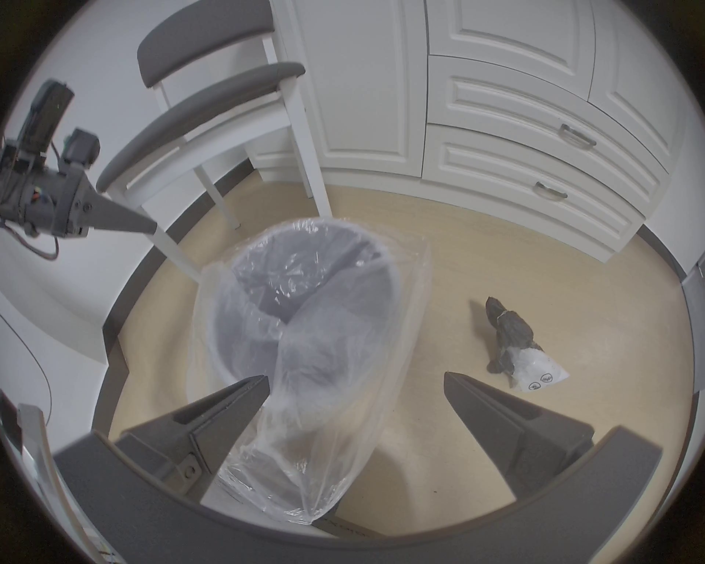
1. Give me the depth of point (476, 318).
It's 0.382 meters away.
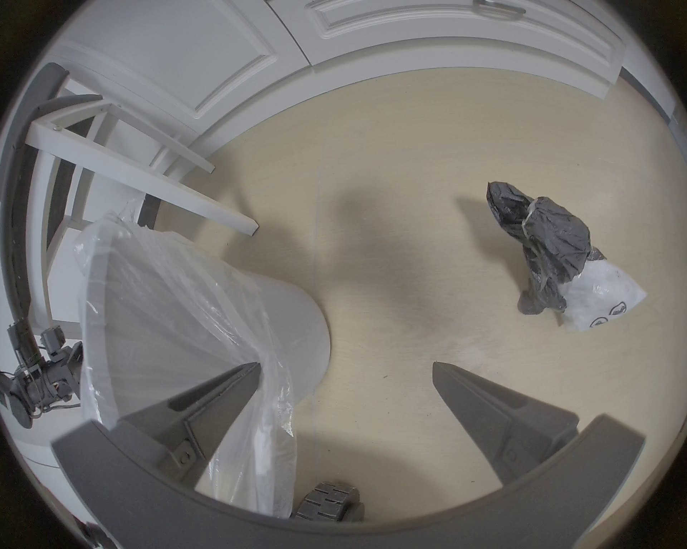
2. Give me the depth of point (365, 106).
It's 0.290 meters away.
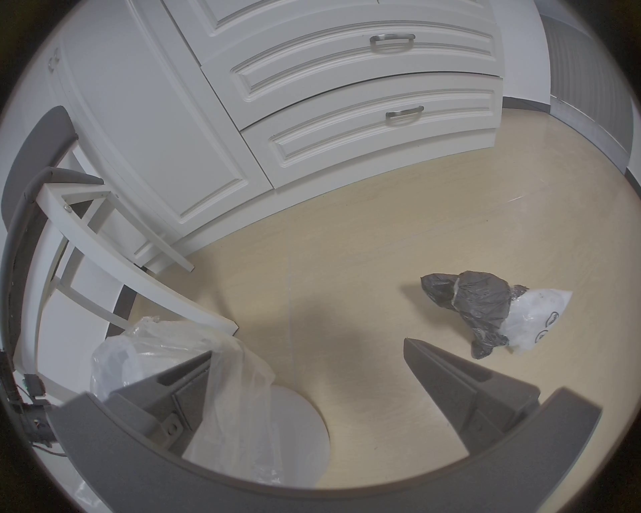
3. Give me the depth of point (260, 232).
It's 0.516 meters away.
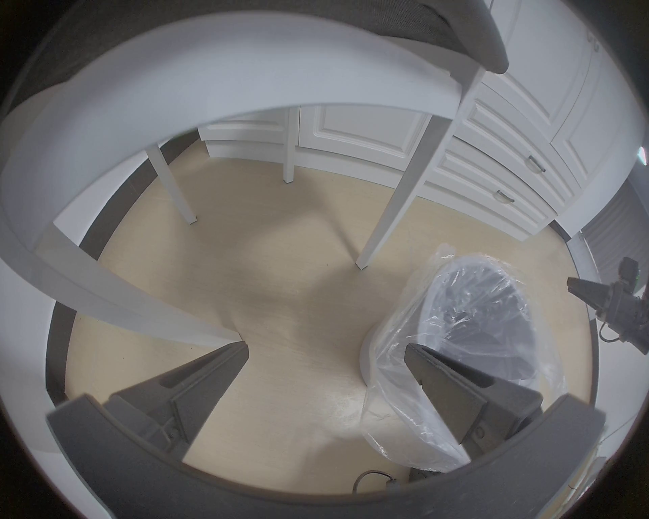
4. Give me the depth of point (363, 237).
It's 0.476 meters away.
